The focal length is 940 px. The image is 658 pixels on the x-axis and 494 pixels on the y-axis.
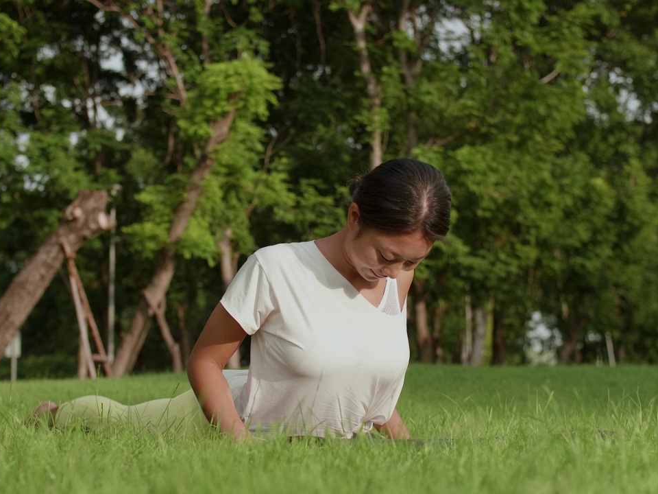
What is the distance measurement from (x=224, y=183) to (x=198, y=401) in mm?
16053

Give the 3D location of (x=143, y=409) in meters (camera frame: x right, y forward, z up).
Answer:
(-0.93, 4.65, -0.81)

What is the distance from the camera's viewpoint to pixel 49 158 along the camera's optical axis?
67.3ft

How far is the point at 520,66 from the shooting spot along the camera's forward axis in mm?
22621

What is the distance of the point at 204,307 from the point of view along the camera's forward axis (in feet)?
110

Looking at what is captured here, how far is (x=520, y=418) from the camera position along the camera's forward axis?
4.92 metres

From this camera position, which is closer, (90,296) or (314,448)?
(314,448)

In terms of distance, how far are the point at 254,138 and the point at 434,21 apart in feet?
23.2

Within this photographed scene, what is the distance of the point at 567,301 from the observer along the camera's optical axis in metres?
31.3

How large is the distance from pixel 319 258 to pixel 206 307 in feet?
98.1

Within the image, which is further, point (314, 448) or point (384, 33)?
point (384, 33)

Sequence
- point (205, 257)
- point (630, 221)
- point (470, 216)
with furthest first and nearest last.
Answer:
point (630, 221)
point (470, 216)
point (205, 257)

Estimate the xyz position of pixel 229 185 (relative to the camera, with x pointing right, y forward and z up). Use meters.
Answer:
(-2.15, 20.14, 1.32)

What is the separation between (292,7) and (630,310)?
18702 mm

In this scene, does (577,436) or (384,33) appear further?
(384,33)

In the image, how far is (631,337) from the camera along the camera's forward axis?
36666mm

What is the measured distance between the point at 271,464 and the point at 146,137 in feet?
74.8

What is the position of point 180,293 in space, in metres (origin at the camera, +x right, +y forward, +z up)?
(-4.62, 29.00, -1.46)

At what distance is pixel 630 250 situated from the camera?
28.7 metres

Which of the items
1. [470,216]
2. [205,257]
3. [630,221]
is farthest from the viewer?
[630,221]

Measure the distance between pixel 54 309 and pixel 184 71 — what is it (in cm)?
1788

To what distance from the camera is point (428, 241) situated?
4011mm

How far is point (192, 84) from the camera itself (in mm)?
21982
